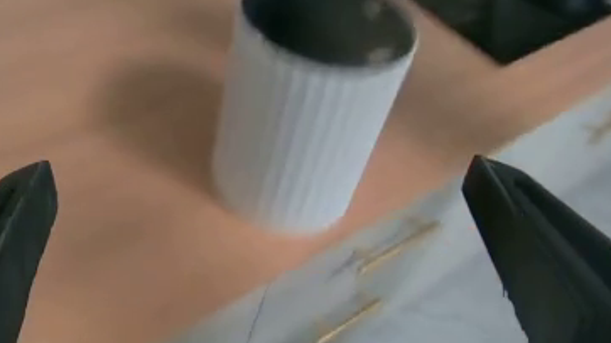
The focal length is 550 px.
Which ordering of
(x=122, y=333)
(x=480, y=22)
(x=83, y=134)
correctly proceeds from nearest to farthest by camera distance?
(x=122, y=333) → (x=83, y=134) → (x=480, y=22)

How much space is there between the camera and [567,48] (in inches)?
35.41

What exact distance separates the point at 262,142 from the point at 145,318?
6.99 inches

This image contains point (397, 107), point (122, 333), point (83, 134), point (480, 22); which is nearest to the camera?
point (122, 333)

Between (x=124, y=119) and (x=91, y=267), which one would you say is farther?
(x=124, y=119)

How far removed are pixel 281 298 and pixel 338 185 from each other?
17.9cm

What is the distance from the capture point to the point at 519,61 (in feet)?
2.762

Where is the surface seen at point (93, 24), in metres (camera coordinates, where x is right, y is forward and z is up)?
(-0.276, 0.691, 0.193)

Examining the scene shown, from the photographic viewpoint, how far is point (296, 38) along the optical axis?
1.477 ft

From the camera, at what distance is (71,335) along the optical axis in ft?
1.369

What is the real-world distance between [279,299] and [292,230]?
0.117 m

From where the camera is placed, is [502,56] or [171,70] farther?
[502,56]

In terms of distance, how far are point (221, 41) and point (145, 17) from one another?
0.109m

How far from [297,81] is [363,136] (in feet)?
0.259

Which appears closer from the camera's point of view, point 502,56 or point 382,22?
point 382,22

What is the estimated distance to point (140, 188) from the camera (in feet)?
1.747

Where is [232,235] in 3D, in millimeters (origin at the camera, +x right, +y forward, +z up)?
(-71, 520, -61)

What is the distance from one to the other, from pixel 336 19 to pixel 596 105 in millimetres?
583

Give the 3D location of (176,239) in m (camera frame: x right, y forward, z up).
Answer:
(-0.122, 0.503, -0.063)

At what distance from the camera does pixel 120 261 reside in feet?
1.550

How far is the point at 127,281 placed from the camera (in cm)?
46.2

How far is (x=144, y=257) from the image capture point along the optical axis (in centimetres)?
48.1

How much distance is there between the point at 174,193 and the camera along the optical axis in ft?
1.763
